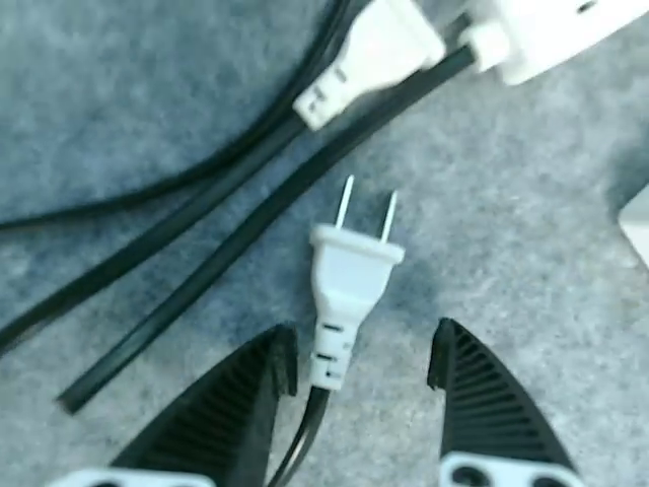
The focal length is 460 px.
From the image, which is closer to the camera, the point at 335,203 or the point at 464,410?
the point at 464,410

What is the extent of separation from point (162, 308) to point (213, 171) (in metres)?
0.038

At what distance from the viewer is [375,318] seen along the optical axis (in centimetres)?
13.5

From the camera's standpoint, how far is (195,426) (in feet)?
0.283

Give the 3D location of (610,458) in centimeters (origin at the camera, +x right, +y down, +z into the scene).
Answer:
(9.0, 7.0, 14.9)

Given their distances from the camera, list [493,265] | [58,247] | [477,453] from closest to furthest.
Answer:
[477,453] < [58,247] < [493,265]

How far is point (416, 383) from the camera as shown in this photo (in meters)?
0.137

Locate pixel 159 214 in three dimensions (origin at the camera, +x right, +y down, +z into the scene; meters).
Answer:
(-0.047, -0.008, 0.123)

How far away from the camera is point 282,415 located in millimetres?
131

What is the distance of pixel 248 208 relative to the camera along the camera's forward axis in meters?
0.128

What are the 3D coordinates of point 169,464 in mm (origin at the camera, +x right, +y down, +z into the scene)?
(-28, 37, 78)

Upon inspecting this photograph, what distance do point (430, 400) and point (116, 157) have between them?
0.369ft

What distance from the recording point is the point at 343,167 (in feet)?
0.434

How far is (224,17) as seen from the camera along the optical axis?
0.124m

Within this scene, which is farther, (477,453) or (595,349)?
(595,349)

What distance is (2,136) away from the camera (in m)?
0.117

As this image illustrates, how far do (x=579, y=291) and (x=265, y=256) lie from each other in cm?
9.9

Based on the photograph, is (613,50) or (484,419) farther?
(613,50)

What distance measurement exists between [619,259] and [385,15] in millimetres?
105

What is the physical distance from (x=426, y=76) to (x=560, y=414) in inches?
4.40

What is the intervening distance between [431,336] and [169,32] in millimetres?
112

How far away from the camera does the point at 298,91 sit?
0.127 m

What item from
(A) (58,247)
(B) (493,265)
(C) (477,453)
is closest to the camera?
(C) (477,453)
